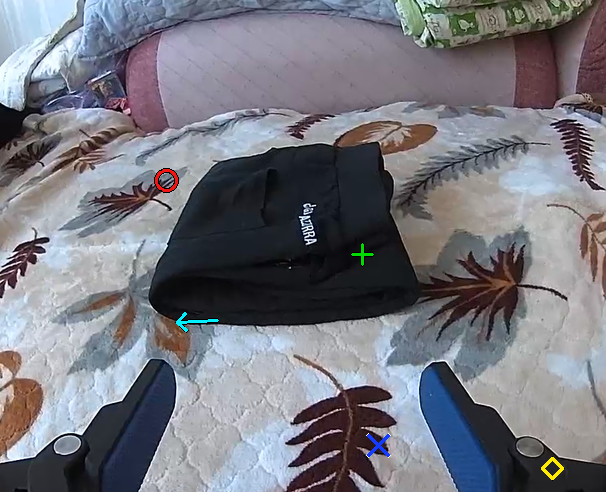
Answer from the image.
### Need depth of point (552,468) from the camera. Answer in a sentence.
It's 6.1 cm away.

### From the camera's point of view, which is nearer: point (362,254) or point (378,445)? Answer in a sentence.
That would be point (378,445).

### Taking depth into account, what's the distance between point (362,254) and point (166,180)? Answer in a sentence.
It's about 29.7 cm.

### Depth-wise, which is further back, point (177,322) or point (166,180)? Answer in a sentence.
My answer is point (166,180).

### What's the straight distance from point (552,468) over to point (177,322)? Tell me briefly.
About 27.0 cm apart.

